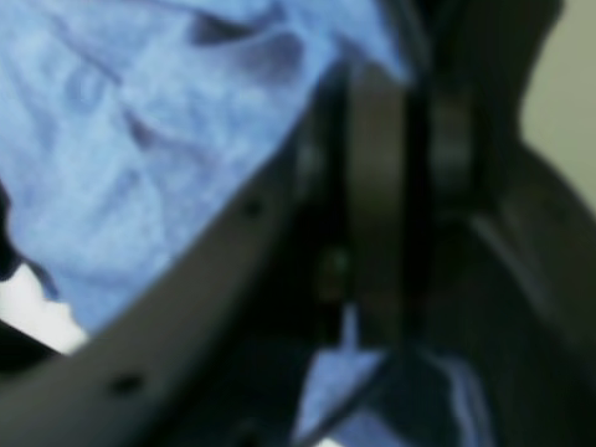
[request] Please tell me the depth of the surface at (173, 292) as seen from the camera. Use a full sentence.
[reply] The surface at (173, 292) has a depth from the camera of 0.074 m.
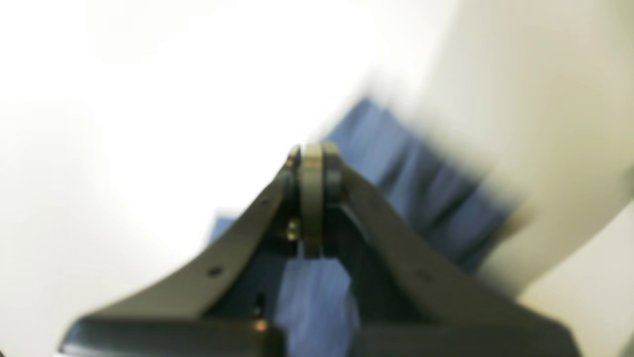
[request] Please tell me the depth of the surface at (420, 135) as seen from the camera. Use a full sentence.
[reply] The surface at (420, 135) has a depth from the camera of 0.234 m.
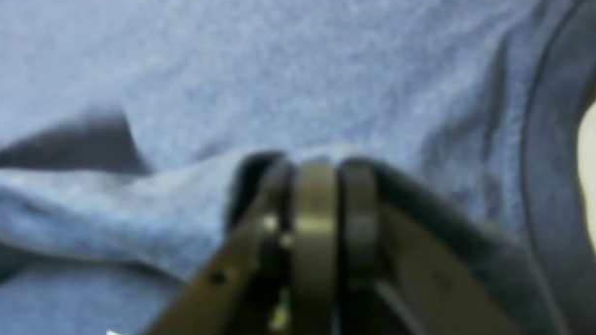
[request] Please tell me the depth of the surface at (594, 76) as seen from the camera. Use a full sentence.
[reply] The surface at (594, 76) has a depth from the camera of 0.222 m.
